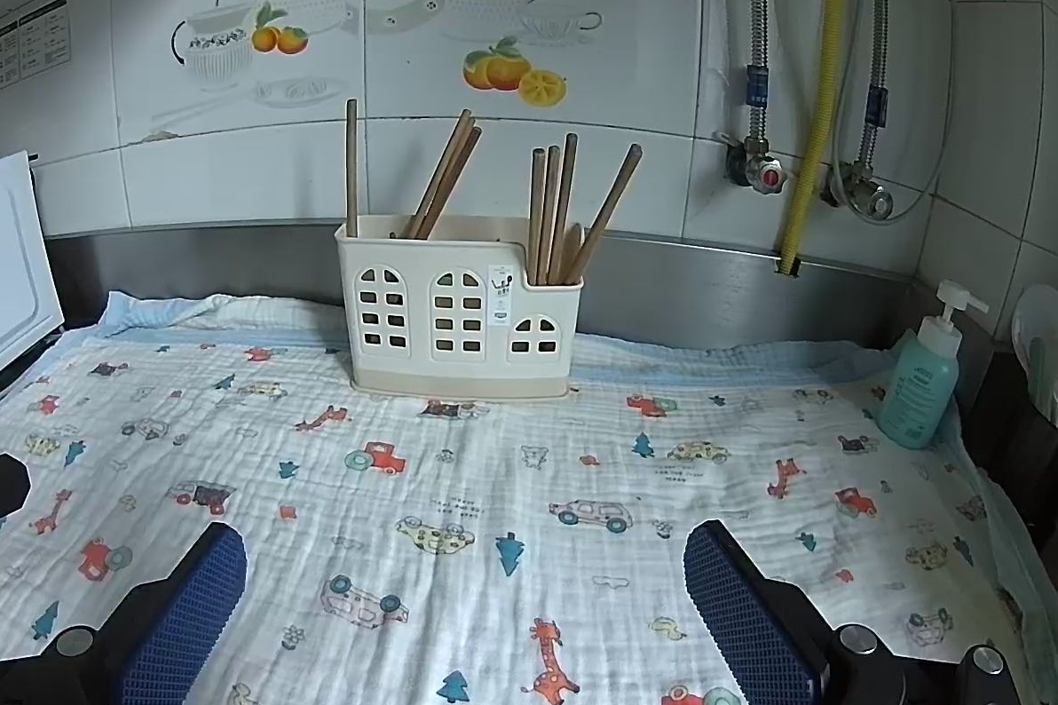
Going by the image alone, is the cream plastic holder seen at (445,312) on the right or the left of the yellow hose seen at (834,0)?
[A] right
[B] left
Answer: [B]
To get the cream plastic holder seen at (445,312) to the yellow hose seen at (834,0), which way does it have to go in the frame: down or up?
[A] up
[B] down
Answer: [A]
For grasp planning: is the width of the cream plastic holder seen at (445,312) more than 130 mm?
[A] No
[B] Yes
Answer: [B]
